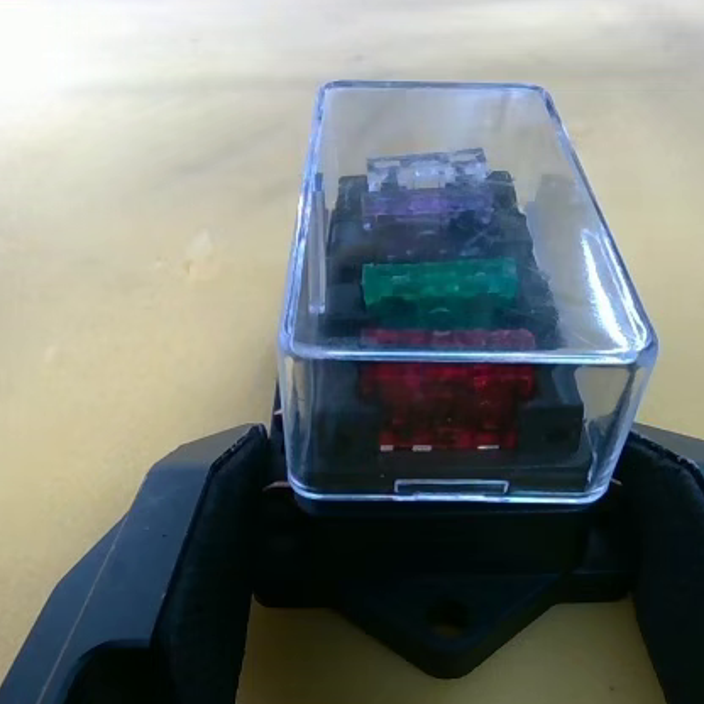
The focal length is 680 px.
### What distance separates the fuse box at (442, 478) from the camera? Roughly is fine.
Approx. 8 centimeters

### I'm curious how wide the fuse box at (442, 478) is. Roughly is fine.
Approx. 4 centimeters

